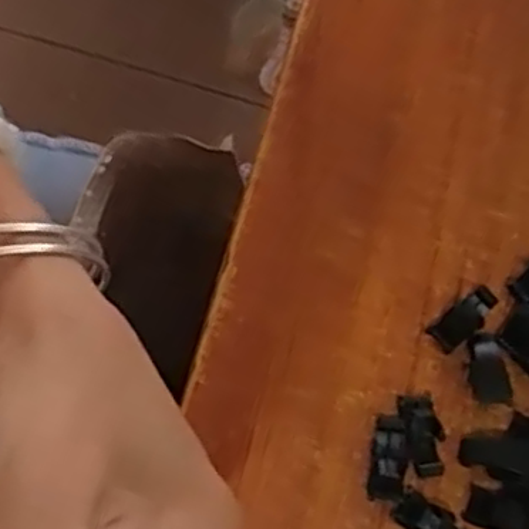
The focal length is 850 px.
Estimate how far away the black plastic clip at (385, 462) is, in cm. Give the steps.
Endpoints: (394, 414), (385, 499)
True size ≈ 2.8 cm
Size in the image = sqrt((394 - 385)^2 + (499 - 414)^2) = 85 px
Distance = focal length * true size / size in the image = 850 * 2.8 / 85 = 28.0 cm
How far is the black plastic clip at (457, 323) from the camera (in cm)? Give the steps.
Endpoints: (436, 342), (492, 292)
True size ≈ 2.6 cm
Size in the image = sqrt((492 - 436)^2 + (342 - 292)^2) = 75 px
Distance = focal length * true size / size in the image = 850 * 2.6 / 75 = 29.5 cm
